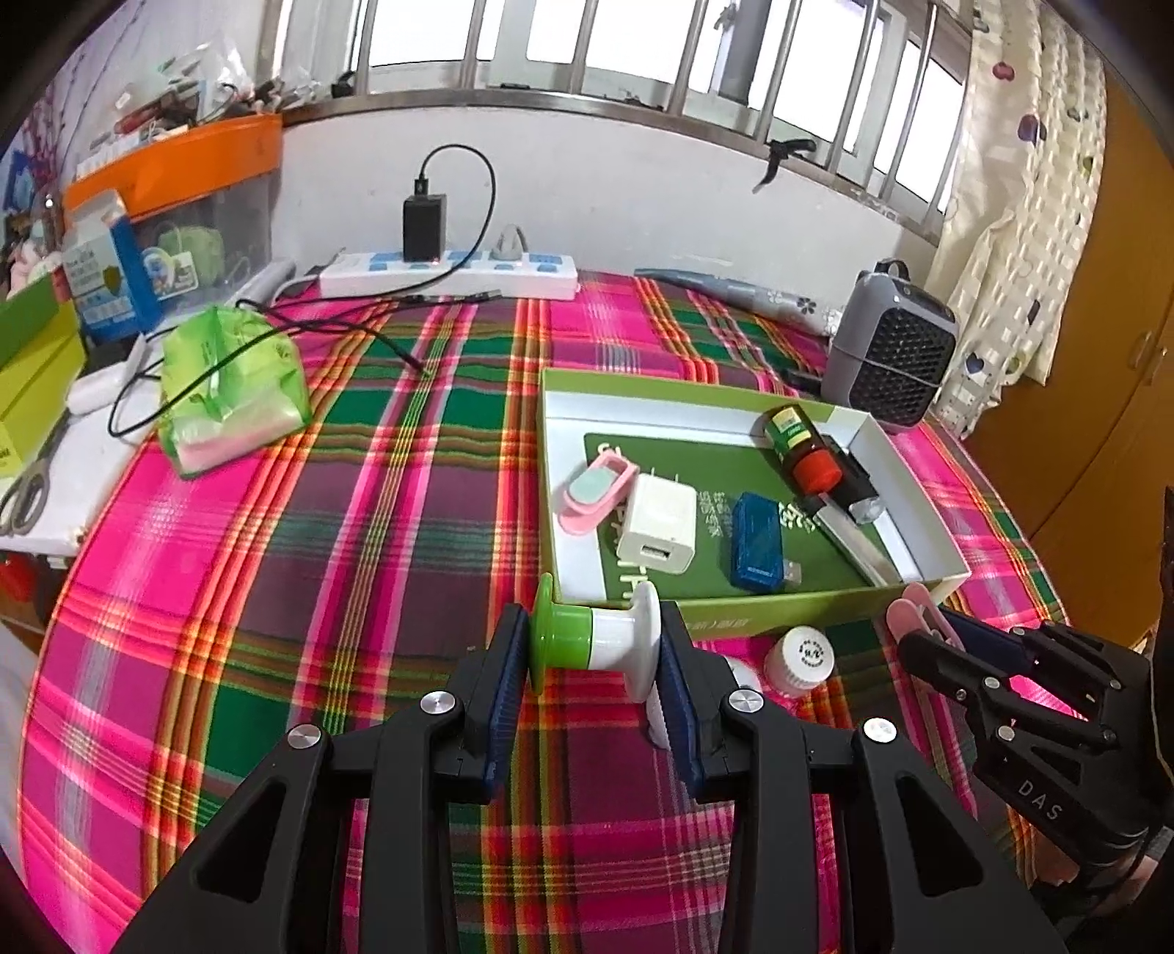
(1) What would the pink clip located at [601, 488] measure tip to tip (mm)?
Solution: Approximately 46 mm
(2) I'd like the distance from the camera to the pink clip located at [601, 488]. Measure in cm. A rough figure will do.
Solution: Approximately 20 cm
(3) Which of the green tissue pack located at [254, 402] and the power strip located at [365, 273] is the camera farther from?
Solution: The power strip
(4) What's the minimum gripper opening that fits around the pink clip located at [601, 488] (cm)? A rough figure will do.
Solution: Approximately 2 cm
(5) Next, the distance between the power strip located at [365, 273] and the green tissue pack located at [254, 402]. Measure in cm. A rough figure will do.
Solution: Approximately 23 cm
